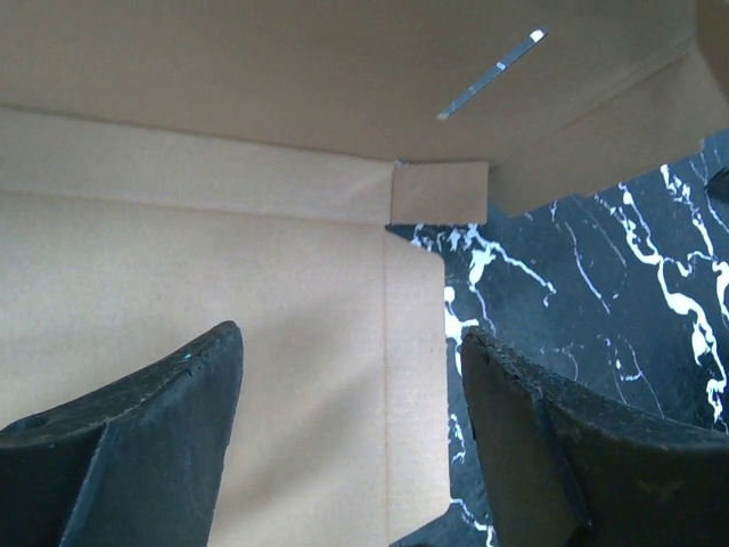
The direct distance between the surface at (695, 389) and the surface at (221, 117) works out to 29.2 cm.
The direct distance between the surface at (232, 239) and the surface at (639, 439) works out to 15.2 cm.
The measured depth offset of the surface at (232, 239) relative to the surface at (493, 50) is 4.5 cm.
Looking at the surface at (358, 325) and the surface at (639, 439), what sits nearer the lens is the surface at (639, 439).
